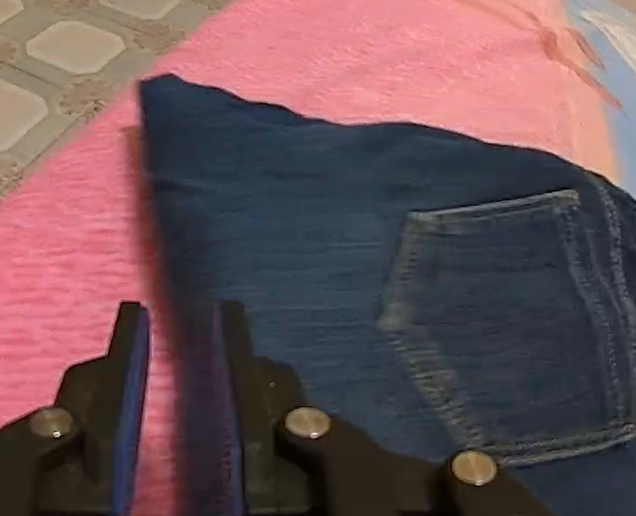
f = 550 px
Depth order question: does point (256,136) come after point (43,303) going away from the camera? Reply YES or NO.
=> YES
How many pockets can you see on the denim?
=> I can see one pocket.
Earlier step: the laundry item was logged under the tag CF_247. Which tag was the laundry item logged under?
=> It was logged under the tag CF_247.
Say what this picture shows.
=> The picture shows dark blue denim lying on a pink cloth, with black gripper jaws reaching in at its edge.
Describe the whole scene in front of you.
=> A piece of dark blue denim clothing with a stitched pocket lies on a bright pink cloth. My dark gripper jaws are at the bottom of the view, near the denim's left edge. A patterned tile floor shows in the top left corner.
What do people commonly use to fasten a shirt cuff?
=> A button or cufflink
